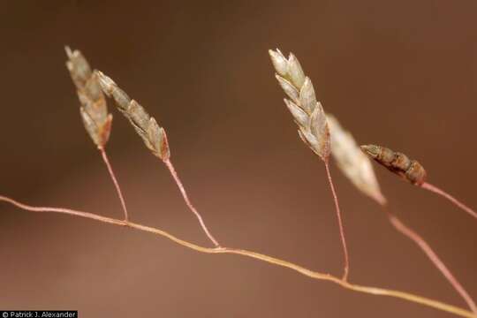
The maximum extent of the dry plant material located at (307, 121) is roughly 1.0 centimetres.
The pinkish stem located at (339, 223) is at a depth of 3.0 centimetres.
